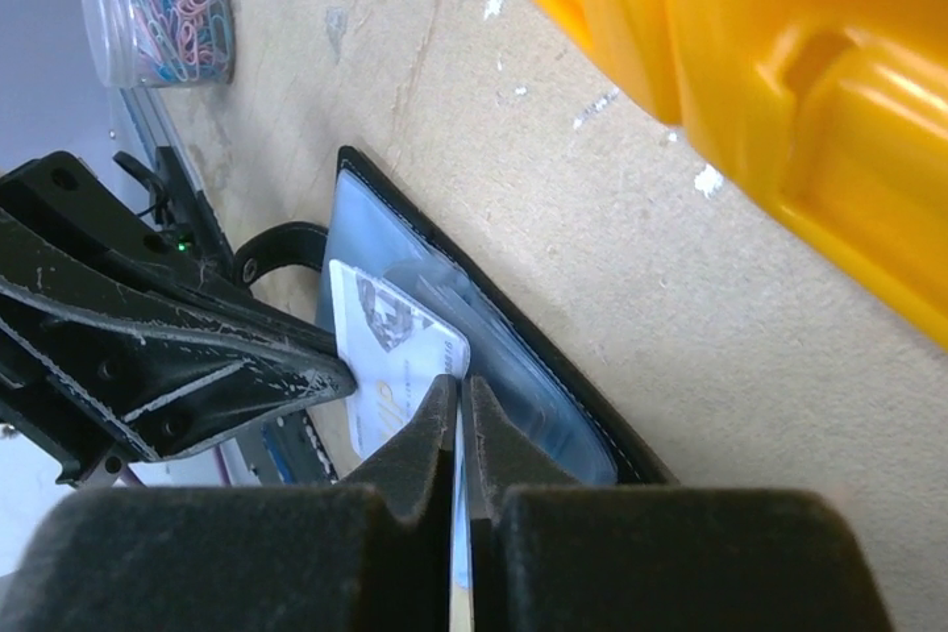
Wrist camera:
Report the depth value at the white credit card. Give it in centimetres.
=> 16.7 cm
Which way to the white credit card from the tool tip, left or right?
=> left
